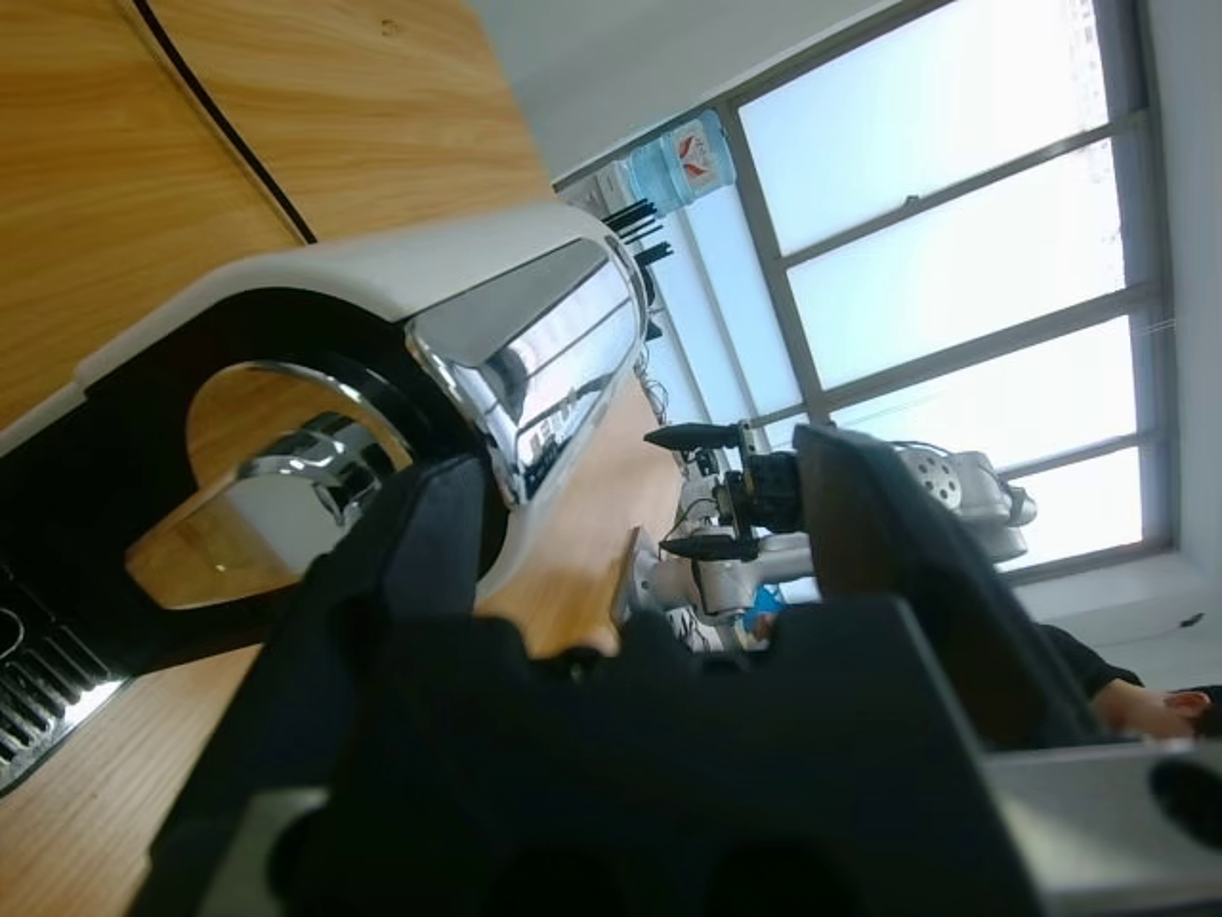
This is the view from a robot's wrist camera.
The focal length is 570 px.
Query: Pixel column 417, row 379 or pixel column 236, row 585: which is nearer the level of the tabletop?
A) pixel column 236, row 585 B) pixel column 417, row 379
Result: A)
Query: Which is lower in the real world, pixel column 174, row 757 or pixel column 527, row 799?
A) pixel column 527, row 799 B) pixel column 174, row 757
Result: B)
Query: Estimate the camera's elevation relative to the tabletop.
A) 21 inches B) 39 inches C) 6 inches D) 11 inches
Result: D)
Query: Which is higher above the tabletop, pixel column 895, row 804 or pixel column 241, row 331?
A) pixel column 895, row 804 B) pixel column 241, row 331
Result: A)
